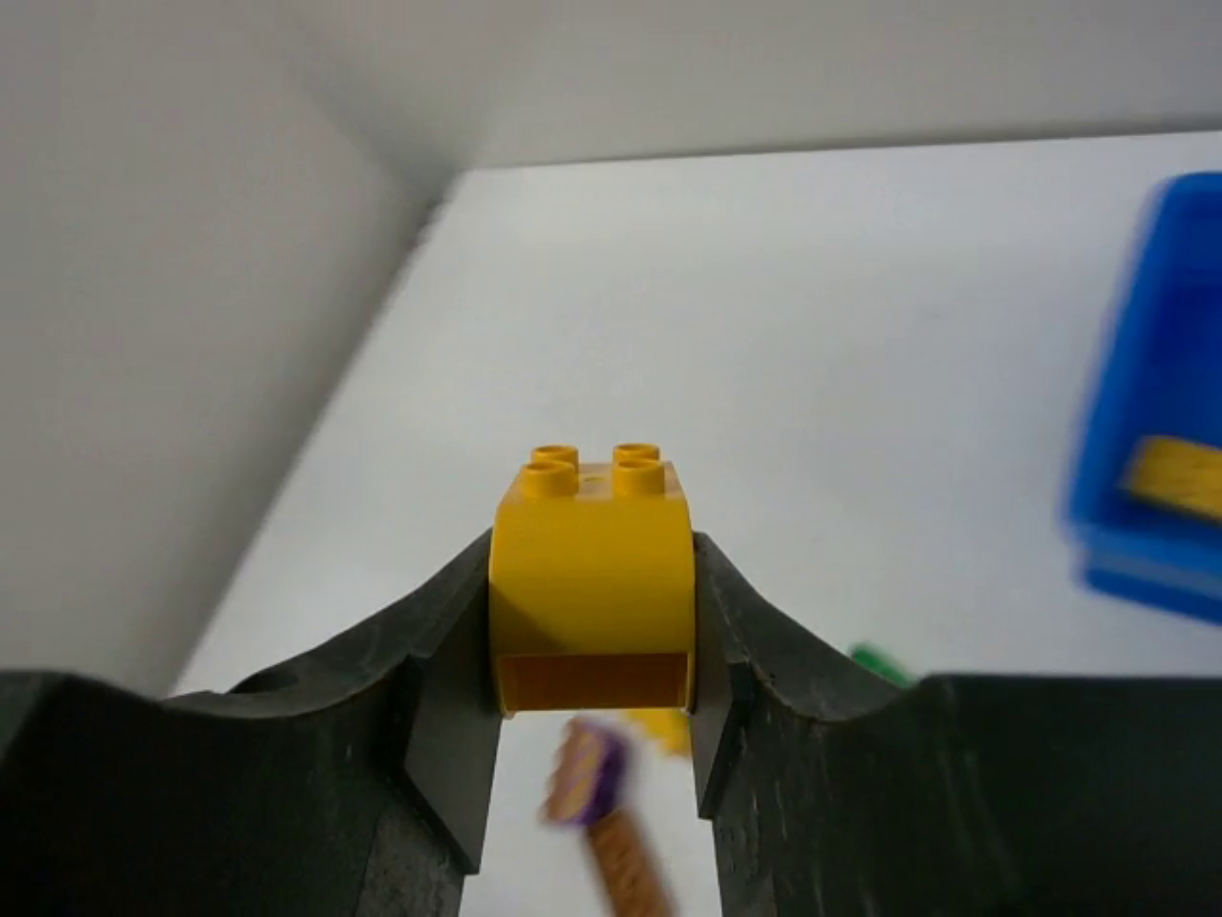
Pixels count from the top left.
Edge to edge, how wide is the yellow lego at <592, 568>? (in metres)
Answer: That'd be about 0.032m.
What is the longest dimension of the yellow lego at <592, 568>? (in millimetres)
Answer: It comes to about 46mm.
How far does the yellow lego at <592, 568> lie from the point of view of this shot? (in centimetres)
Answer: It's 11.8cm away.
